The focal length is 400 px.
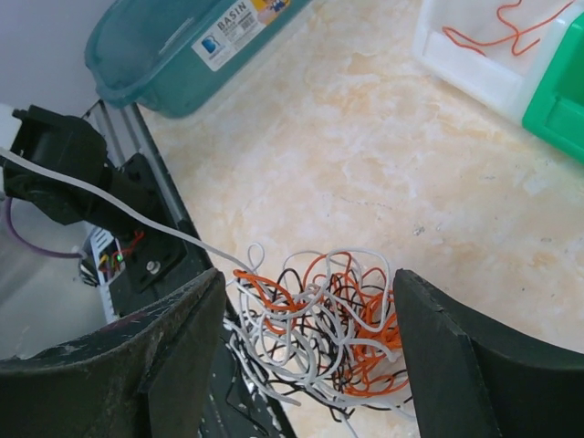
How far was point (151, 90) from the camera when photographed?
461 mm

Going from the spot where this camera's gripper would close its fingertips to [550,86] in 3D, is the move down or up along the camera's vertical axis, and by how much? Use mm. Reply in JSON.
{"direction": "up", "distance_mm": 104}

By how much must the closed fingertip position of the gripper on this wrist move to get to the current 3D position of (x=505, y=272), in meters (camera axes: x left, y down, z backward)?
(-0.135, 0.014, -0.104)

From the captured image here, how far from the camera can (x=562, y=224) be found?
9.65 inches

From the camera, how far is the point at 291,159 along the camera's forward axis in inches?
15.70

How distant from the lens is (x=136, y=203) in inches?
17.67

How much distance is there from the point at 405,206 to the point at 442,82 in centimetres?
12.3

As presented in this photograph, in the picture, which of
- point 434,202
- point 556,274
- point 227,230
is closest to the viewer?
point 556,274

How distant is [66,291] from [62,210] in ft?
0.507

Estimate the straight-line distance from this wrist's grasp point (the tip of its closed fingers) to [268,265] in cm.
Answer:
21.4

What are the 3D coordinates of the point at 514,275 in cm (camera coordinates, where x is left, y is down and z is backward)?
(-14.7, 3.7, -24.9)

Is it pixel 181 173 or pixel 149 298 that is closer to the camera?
pixel 149 298

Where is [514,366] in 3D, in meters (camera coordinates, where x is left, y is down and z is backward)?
(-0.035, 0.023, -0.059)

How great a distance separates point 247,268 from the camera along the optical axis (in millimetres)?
369

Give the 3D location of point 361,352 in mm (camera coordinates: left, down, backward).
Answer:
(-48, 92, -268)

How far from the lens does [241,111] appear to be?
47.3 centimetres

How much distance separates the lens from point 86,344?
0.270 ft

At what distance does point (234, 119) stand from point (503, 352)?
1.447 ft

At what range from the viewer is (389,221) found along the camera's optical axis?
31.3 centimetres

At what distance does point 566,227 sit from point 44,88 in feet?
2.341

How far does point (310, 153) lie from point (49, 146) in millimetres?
237

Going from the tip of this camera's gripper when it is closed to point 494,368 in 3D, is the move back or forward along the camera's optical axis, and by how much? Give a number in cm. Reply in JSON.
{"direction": "back", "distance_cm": 8.4}

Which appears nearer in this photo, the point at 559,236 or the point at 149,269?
the point at 559,236

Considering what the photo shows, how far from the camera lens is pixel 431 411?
0.102 metres

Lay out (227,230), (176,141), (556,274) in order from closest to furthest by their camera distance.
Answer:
(556,274)
(227,230)
(176,141)

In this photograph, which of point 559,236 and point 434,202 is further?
point 434,202

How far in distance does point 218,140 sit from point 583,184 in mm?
367
